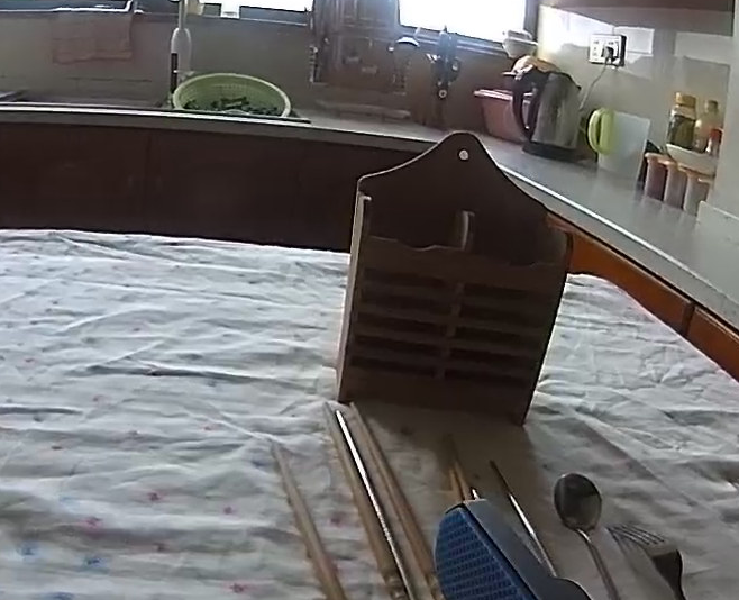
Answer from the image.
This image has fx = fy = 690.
**Along the viewing direction, how far away is point (510,564)? Answer in metres. Return JSON.**
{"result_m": 0.10}

**What is the distance between the camera and point (365,27)? Answer in metres. Return JSON.**
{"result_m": 1.88}

**Tell which is farther away: point (574,207) or point (582,127). Return JSON.**
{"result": "point (582,127)"}

**For this image, determine the depth of point (367,30). Answer in metres. Return JSON.**
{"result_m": 1.88}

